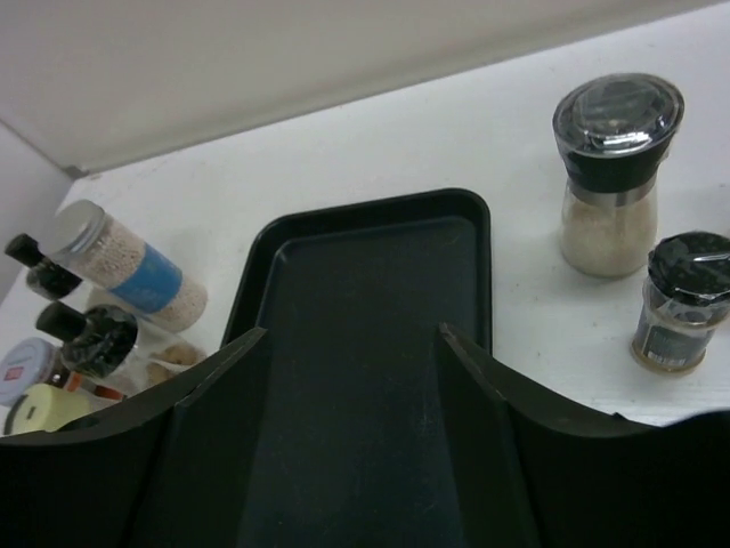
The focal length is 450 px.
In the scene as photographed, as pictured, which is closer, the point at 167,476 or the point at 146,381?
the point at 167,476

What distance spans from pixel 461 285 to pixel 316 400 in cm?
15.2

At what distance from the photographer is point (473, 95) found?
48.6 centimetres

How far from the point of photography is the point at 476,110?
1.555ft

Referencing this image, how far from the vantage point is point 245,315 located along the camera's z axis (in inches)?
16.90

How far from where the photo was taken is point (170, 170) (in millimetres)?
658

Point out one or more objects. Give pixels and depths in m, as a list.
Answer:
- grinder (610, 171): 0.241 m
- small dark-capped jar (682, 303): 0.209 m

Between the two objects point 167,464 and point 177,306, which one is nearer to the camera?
point 167,464

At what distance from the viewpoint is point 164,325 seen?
0.46 metres

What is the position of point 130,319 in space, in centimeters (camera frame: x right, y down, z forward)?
(-19.4, 3.4, 36.5)

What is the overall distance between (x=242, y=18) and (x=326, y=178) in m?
0.21

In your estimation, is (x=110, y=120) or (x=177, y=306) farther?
(x=110, y=120)

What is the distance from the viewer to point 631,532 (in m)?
0.04

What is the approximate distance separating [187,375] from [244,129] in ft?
2.06

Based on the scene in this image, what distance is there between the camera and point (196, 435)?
8.3 centimetres

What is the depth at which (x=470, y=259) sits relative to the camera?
0.38m

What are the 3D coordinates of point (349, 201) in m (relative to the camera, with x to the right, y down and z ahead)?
(-0.018, -0.081, 0.476)

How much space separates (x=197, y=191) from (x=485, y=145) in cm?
37.8
